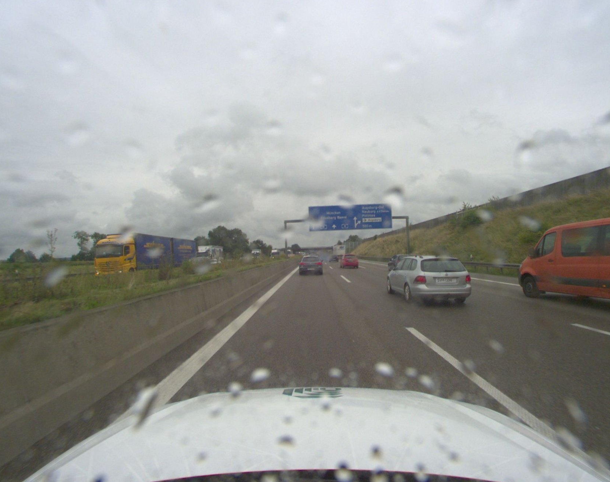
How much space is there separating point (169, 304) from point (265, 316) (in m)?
3.20

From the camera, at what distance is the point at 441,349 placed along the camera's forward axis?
5.56 m

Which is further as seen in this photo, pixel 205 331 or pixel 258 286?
pixel 258 286

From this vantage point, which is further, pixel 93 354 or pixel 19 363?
pixel 93 354

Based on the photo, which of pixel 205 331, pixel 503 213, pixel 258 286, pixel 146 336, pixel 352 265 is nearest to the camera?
pixel 146 336

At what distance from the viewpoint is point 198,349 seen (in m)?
5.74

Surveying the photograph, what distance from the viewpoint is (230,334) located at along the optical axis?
6.93 metres

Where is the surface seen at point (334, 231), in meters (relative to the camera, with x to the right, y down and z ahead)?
(4.97, -1.66, 61.16)

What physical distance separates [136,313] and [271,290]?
1011cm

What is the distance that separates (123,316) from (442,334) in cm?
529

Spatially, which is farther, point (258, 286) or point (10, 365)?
point (258, 286)

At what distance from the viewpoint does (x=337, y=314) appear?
350 inches

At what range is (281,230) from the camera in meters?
61.2

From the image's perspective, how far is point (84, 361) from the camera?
3.76 m

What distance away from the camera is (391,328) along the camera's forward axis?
7219 millimetres

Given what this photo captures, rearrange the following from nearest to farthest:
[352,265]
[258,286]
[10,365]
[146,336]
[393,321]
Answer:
[10,365] → [146,336] → [393,321] → [258,286] → [352,265]

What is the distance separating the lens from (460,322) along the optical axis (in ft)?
25.7

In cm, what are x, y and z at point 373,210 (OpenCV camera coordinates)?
(1156, -513, 6106)

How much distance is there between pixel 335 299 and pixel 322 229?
49519 millimetres

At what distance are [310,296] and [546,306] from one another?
7.15 metres

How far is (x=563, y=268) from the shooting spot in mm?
10211

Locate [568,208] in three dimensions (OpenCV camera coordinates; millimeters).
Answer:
(23242, -2780, 31626)

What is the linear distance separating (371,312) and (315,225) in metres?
52.1
